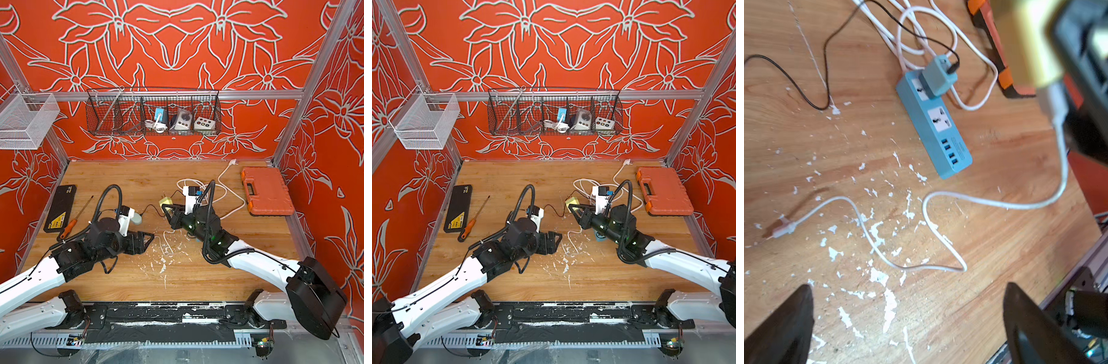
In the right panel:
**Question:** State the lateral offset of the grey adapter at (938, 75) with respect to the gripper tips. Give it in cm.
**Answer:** right: 4.4 cm

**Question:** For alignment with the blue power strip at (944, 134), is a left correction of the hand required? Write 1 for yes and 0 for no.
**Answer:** 0

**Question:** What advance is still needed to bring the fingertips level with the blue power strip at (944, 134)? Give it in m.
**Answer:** 0.258 m

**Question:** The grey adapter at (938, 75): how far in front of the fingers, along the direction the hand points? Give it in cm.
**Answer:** 26.8 cm

